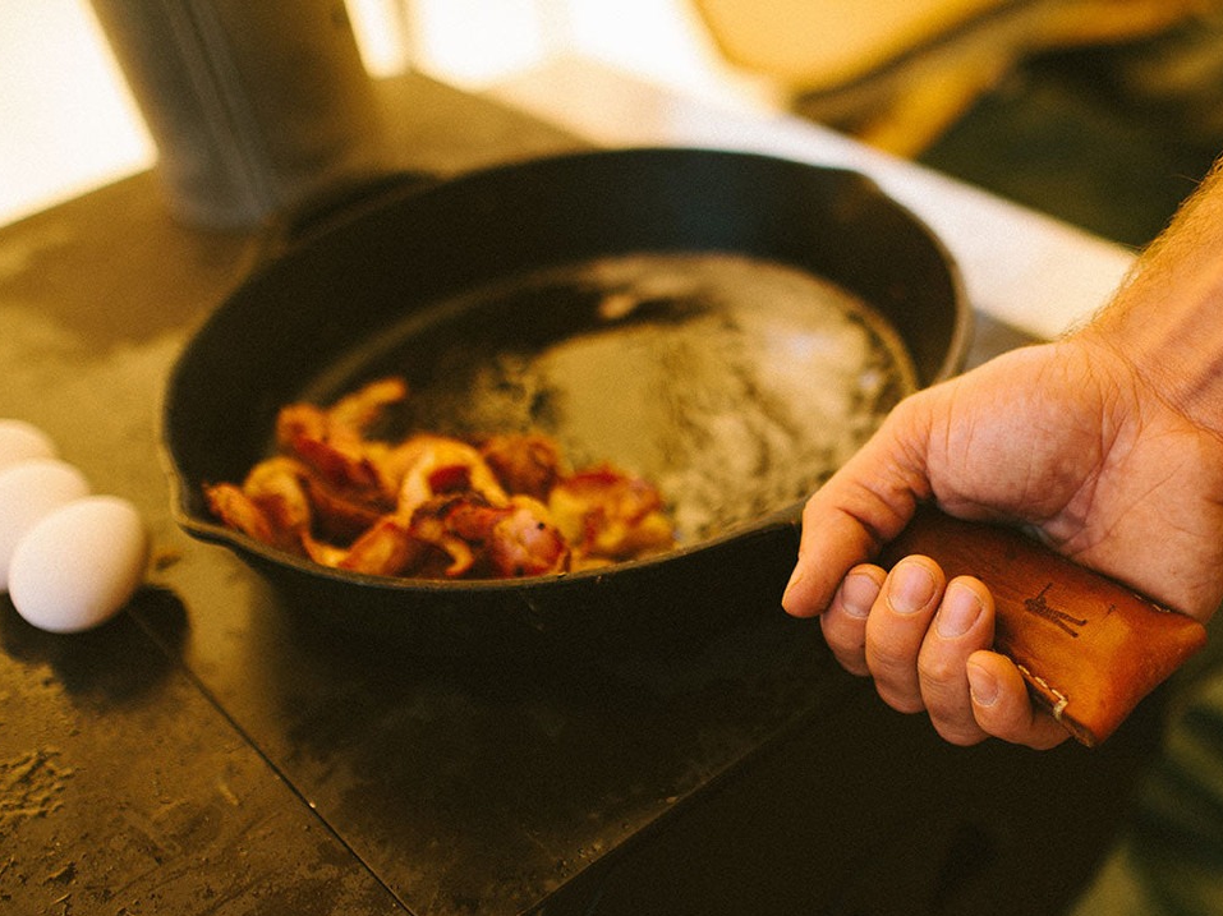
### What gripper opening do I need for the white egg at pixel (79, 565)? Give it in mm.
Best guess: 49mm.

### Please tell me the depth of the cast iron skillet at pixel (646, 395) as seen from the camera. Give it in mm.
503mm.

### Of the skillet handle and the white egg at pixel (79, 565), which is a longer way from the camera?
The white egg is further.

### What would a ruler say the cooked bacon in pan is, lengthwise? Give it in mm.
159mm end to end.

